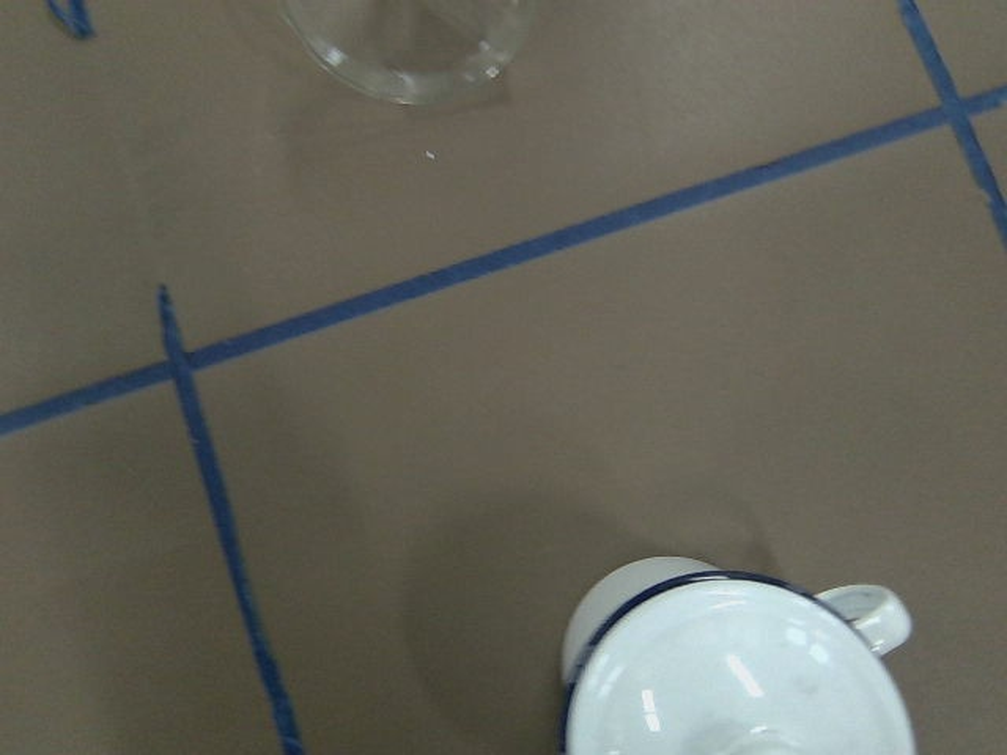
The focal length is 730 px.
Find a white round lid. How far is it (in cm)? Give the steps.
Location: (711, 667)
Edges: (579, 666), (883, 666)
Apparent size = 883 - 579 = 304 px
Actual size ≈ 10.0 cm
Distance from the camera = focal length * actual size / apparent size = 730 * 10.0 / 304 = 24.0 cm
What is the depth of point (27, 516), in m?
0.35
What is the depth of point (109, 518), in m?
0.35
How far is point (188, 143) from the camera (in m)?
0.36
